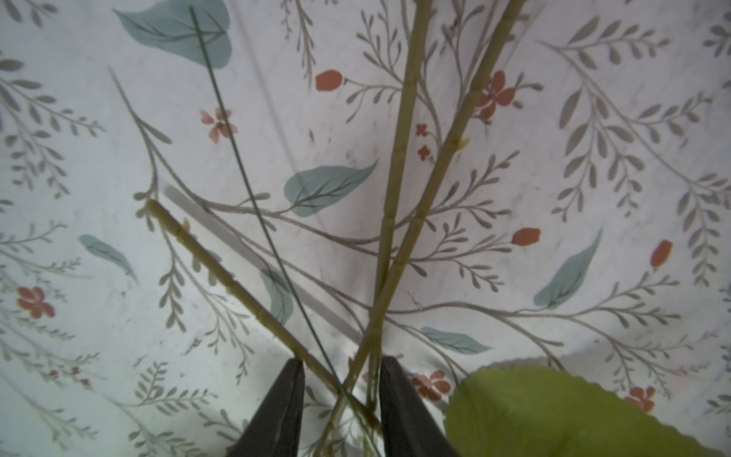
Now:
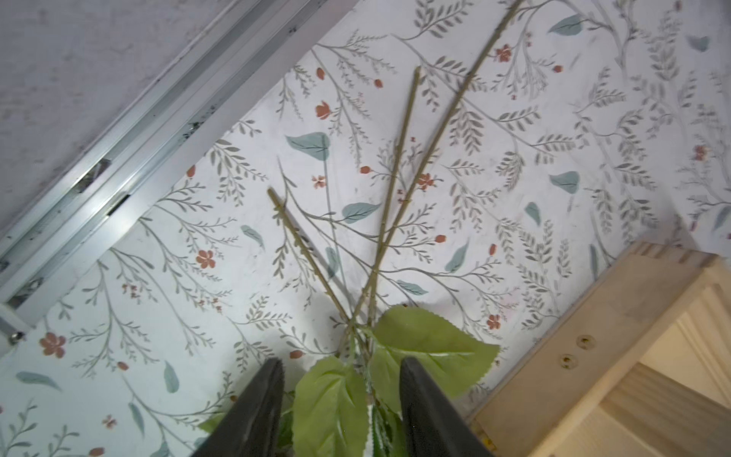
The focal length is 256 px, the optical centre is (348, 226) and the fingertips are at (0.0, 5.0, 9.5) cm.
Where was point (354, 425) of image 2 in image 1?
out of view
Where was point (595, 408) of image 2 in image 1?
out of view
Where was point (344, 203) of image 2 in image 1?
[288, 172]
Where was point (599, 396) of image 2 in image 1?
out of view
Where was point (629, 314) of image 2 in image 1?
out of view
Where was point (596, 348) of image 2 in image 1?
out of view
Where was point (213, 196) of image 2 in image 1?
[5, 180]
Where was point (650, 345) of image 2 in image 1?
out of view
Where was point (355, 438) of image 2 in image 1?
out of view
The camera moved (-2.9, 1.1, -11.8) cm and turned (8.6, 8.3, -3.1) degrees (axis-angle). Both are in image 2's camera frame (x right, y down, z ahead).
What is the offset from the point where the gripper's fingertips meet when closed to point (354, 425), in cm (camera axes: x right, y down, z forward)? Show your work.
In image 1: out of view, so can't triangulate
Depth by eye ≈ 17.2 cm
Right of the camera ≈ 0.5 cm
Down from the camera ≈ 12.6 cm
From the fingertips = (right, down, depth) − fingertips = (0.5, 12.6, 17.2) − (0.0, 5.0, 9.5) = (0.5, 7.6, 7.7) cm
Between the fingers? no
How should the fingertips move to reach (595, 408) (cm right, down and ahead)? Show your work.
In image 1: out of view, so can't triangulate
Depth by eye ≈ 19.7 cm
Right of the camera ≈ 19.2 cm
Down from the camera ≈ 13.1 cm
From the fingertips = (right, down, depth) − fingertips = (19.2, 13.1, 19.7) − (0.0, 5.0, 9.5) = (19.2, 8.1, 10.2) cm
Between the fingers? no
